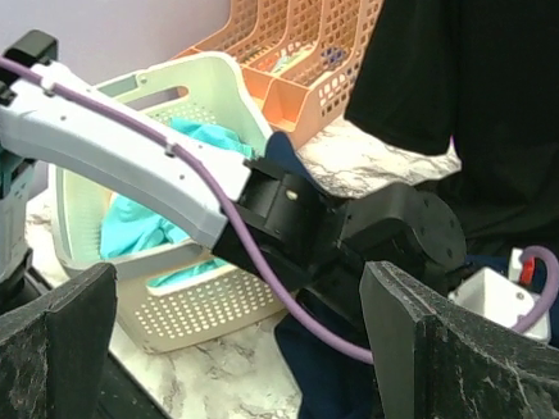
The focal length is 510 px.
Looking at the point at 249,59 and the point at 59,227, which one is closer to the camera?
the point at 59,227

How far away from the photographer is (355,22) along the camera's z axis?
0.970 meters

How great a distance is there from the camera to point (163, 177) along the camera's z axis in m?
0.357

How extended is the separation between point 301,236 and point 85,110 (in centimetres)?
18.3

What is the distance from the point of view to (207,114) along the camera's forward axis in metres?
0.807

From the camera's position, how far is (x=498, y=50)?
0.538 metres

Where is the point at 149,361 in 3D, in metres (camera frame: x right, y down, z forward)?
(-0.161, 0.188, 0.617)

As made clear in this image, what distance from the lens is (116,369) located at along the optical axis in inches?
24.21

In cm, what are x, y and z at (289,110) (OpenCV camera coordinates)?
(1.6, -17.3, 88.6)

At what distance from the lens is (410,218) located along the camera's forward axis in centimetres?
33.6

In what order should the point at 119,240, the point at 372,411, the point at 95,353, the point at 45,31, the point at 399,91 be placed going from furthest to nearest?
the point at 45,31 → the point at 119,240 → the point at 399,91 → the point at 372,411 → the point at 95,353

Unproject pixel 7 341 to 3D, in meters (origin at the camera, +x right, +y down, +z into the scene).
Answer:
(-0.047, 0.023, 0.085)

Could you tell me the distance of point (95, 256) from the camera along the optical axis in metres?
0.625

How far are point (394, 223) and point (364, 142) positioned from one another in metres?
0.540

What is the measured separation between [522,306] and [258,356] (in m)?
0.327

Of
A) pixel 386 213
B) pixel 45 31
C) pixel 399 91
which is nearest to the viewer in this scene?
pixel 386 213

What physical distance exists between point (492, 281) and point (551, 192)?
0.306m

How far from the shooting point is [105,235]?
2.200 feet

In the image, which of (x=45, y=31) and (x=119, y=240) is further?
(x=45, y=31)

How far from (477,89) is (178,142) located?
37.2 cm

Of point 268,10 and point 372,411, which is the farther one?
point 268,10

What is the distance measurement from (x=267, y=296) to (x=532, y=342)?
1.698 ft

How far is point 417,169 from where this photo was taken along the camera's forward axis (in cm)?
78.9
